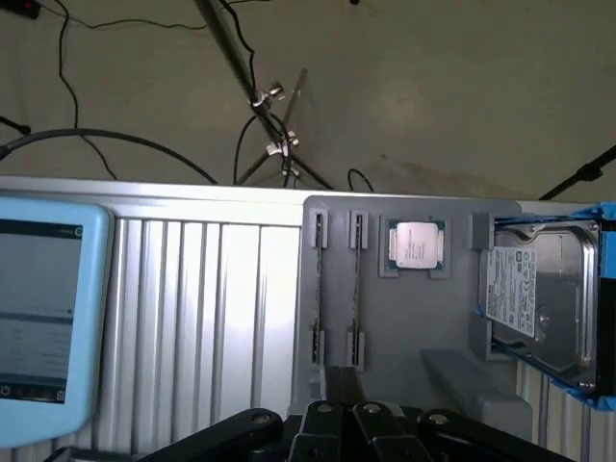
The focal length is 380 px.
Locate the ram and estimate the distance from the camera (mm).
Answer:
(357, 289), 352 mm

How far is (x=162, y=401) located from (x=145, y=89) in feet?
3.876

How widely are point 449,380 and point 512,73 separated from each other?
1.294 meters

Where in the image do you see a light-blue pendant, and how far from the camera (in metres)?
(38, 309), 0.349 metres

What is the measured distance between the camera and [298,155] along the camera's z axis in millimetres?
1247

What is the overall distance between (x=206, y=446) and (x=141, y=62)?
4.765 ft

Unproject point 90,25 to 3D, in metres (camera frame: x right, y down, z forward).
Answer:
(-0.744, -0.723, 1.288)

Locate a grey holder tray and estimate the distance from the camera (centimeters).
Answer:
[423, 328], 35.6 centimeters

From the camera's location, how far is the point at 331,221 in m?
0.360

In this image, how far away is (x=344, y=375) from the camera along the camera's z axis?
13.7 centimetres

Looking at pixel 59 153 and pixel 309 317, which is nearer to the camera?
pixel 309 317

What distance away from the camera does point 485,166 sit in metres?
1.235

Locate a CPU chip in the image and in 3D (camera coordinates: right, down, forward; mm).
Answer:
(416, 246), at (99, 10, 345)

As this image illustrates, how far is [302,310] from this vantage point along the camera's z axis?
0.359 meters

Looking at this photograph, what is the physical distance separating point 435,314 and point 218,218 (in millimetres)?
230

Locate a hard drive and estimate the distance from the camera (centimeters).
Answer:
[539,298], 25.3 centimeters

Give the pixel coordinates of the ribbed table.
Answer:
(201,319)

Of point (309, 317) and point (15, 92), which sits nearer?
point (309, 317)

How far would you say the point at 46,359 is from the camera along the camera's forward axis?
346 millimetres

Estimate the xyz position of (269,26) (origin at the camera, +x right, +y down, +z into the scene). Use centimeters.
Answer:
(-12.8, -70.3, 126.4)

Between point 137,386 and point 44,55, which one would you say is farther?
point 44,55

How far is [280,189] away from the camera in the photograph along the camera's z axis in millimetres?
376

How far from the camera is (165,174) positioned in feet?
4.122
